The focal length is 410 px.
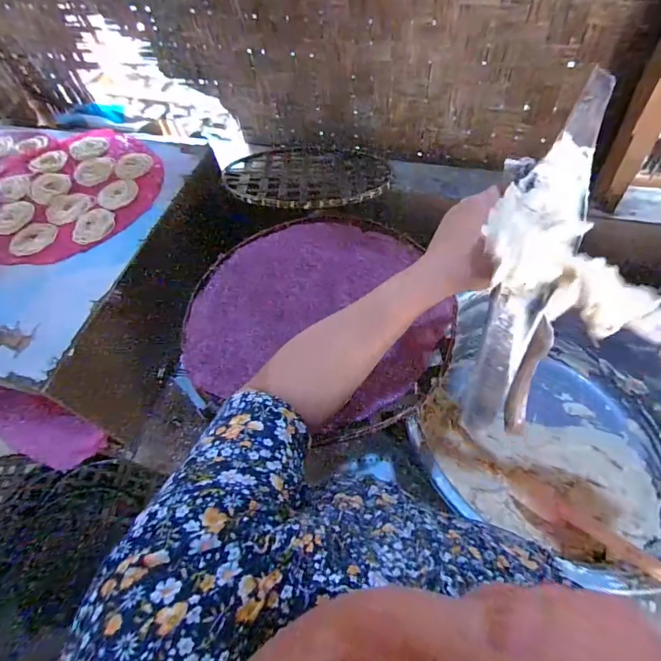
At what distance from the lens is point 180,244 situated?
0.70m

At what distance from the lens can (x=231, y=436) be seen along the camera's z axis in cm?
31.0

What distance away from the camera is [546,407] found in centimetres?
70.0

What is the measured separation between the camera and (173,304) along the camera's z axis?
0.75m

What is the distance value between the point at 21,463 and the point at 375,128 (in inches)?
53.32

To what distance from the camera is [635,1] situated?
58.9 cm

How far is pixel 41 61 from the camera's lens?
102.8 centimetres

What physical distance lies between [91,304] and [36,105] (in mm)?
930

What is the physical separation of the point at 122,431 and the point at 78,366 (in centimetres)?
16.7

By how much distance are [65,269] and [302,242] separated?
373 millimetres

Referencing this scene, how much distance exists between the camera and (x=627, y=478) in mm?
555

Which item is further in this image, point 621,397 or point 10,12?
point 10,12

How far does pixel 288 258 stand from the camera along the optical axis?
659mm

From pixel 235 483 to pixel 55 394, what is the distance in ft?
1.47

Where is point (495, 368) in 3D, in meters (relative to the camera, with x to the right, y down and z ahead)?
(0.109, 0.025, 0.272)

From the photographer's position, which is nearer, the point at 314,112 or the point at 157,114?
the point at 314,112

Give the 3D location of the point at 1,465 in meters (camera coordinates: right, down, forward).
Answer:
(-0.936, 0.386, 1.176)

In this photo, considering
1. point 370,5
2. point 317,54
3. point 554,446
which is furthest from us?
point 317,54

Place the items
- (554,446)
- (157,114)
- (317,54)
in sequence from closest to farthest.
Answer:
1. (554,446)
2. (317,54)
3. (157,114)

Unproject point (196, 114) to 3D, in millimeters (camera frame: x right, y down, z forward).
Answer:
(-363, -586, 1120)

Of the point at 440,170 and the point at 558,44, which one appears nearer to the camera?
the point at 558,44

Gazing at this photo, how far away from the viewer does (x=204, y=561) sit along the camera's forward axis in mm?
212

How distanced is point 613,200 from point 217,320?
74.0 centimetres
